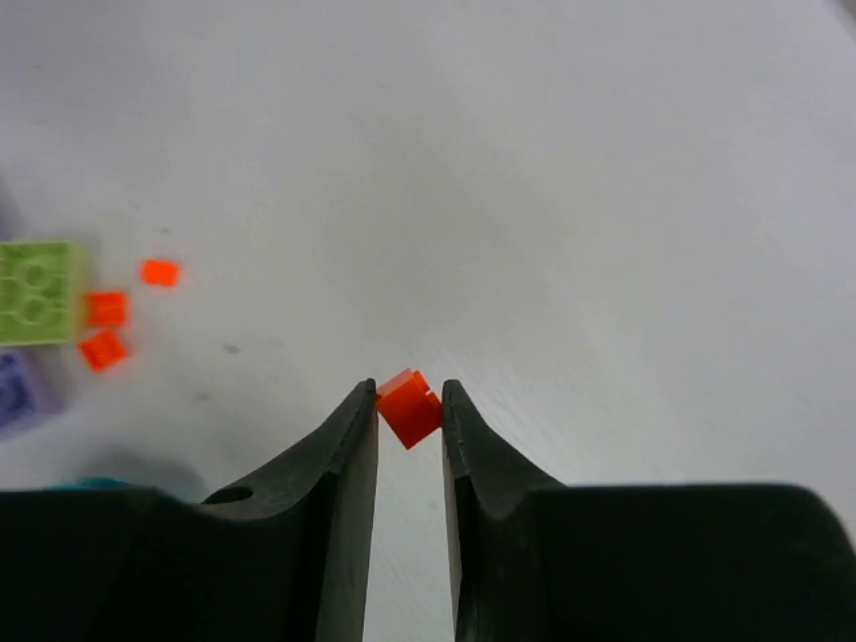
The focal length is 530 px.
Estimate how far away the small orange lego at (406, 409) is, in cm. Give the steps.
Actual size ~ 1.4 cm
Endpoints: (388, 423), (431, 391)
Size in pixels = sqrt((431 - 388)**2 + (423 - 391)**2) = 54 px
Distance = focal length * actual size / size in pixels = 530 * 1.4 / 54 = 13.7 cm
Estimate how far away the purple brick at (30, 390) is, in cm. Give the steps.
Actual size ~ 3.3 cm
Endpoints: (30, 353), (30, 424)
Size in pixels = 424 - 353 = 71 px
Distance = focal length * actual size / size in pixels = 530 * 3.3 / 71 = 24.6 cm
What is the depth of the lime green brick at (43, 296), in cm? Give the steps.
Actual size ~ 4.7 cm
Endpoints: (43, 242), (43, 343)
Size in pixels = 343 - 242 = 101 px
Distance = focal length * actual size / size in pixels = 530 * 4.7 / 101 = 24.7 cm
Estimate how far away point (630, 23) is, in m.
0.351
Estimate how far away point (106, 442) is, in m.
0.245
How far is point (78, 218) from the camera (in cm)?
26.1
